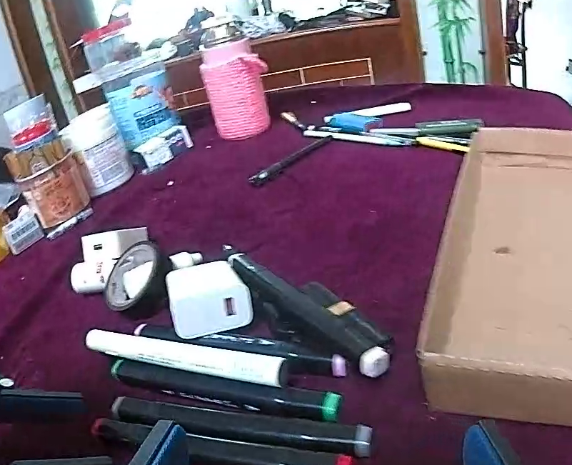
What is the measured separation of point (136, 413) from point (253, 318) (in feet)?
0.302

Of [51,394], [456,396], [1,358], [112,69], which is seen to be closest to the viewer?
[456,396]

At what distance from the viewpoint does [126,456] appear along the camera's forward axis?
0.670 ft

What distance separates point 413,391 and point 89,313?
262 mm

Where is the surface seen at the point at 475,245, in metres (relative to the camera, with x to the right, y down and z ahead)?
(0.123, 0.005, 0.268)

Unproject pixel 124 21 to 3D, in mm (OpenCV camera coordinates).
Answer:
(-241, -323, 573)

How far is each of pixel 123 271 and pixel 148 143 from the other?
323 mm

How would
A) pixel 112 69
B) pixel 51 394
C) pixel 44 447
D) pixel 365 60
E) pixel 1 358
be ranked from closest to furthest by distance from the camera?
pixel 51 394, pixel 44 447, pixel 1 358, pixel 112 69, pixel 365 60

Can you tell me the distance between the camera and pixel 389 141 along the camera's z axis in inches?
17.65

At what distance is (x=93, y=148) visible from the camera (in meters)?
0.548

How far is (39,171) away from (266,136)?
11.38 inches

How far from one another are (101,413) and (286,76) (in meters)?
1.209

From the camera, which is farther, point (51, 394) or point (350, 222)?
point (350, 222)

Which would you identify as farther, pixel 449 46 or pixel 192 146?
pixel 449 46

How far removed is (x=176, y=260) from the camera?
0.307 m

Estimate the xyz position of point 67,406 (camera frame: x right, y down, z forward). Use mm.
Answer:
(-118, 85, 198)

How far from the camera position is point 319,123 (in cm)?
55.0

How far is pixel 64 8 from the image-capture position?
4.730 feet

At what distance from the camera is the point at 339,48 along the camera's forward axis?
122.4cm

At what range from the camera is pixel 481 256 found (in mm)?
258

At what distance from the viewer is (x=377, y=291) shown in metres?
0.265

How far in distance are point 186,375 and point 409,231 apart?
0.601 feet

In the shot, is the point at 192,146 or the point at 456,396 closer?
the point at 456,396
